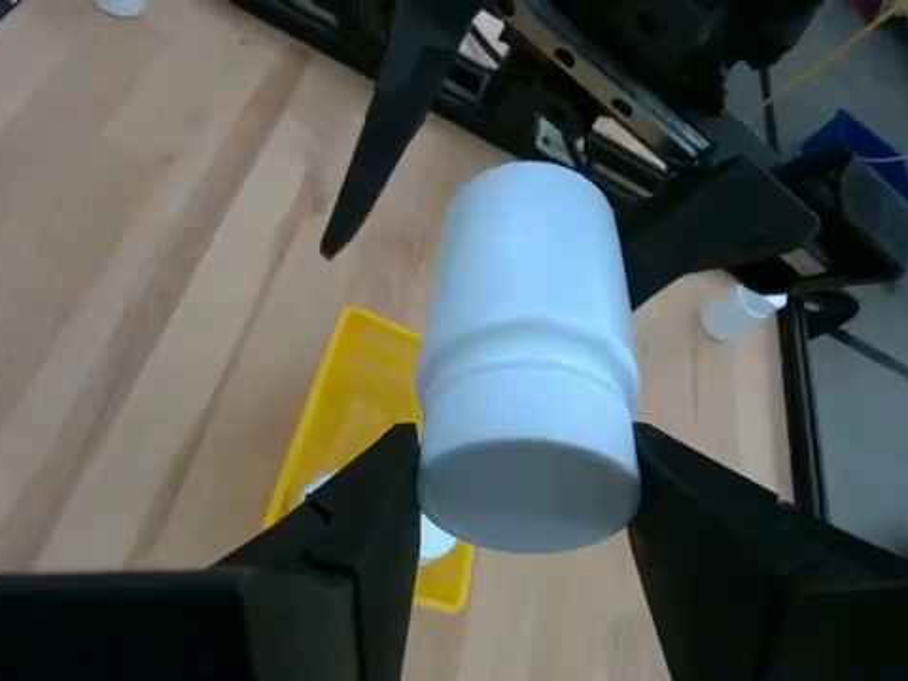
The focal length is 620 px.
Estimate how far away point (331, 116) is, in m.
0.500
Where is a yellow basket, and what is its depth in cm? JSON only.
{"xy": [362, 396], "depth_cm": 40.9}
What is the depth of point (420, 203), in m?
0.504
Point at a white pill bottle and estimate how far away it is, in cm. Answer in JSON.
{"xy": [528, 479], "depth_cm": 8.9}
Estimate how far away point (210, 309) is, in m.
0.388
